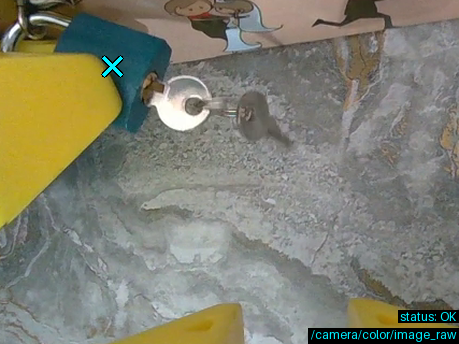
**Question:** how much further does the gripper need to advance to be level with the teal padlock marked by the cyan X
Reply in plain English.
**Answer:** Ignoring sideways offset, the teal padlock marked by the cyan X is ahead of the fingertips along the tool axis by 0.029 m.

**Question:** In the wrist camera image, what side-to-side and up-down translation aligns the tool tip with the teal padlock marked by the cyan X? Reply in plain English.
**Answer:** For the TCP to aim directly at the teal padlock marked by the cyan X, the required in-plane correction is 0.043 m left and 0.051 m up.

